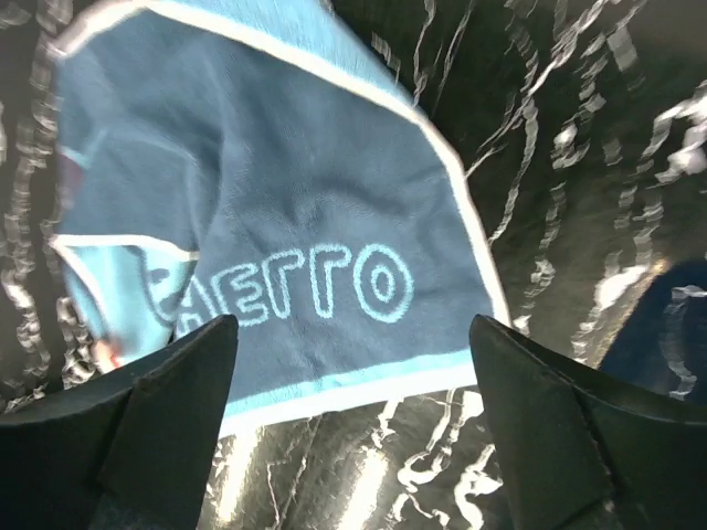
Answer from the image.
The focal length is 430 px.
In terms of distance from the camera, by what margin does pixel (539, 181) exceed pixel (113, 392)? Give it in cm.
14.5
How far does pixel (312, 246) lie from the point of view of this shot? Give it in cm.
27.1
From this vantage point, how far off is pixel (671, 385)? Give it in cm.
24.0
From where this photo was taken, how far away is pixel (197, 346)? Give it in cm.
11.4
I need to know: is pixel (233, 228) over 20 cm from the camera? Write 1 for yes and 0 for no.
1
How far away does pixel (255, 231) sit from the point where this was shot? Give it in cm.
25.2
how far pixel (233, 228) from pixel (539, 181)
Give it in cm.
16.9
